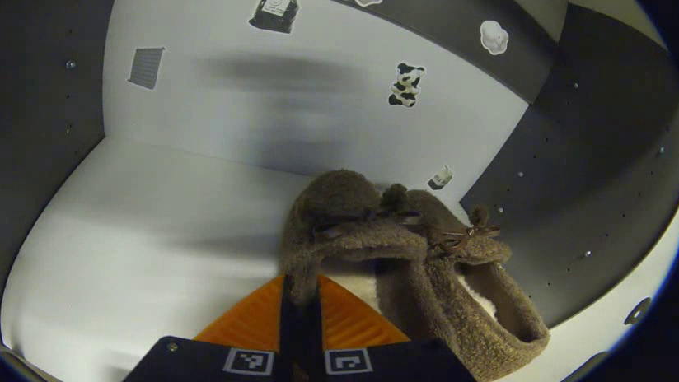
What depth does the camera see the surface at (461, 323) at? 12.9 cm
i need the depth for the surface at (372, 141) 26.7 cm
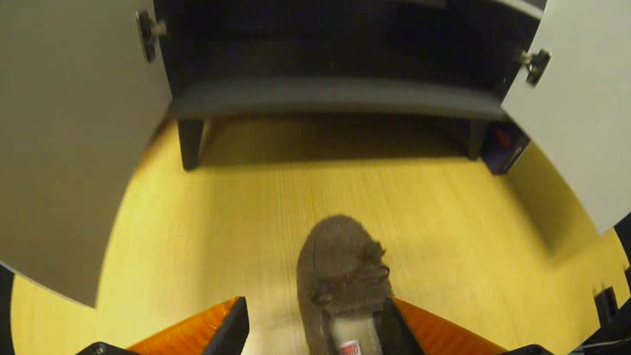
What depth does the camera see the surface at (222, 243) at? 25.9 cm
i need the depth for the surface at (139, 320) 19.2 cm
